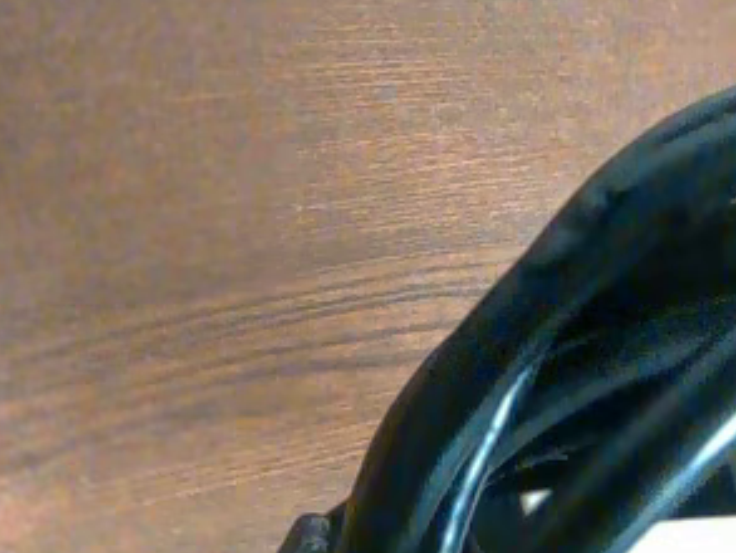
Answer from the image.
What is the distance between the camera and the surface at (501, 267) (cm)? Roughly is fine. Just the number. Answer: 31
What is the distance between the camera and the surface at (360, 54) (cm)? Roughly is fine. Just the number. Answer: 30
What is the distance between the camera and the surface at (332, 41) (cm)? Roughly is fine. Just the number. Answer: 29
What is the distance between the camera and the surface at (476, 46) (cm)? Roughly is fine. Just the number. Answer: 31
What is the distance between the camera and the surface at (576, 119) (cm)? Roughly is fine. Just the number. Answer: 32
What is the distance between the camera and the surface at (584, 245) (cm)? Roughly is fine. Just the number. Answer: 8
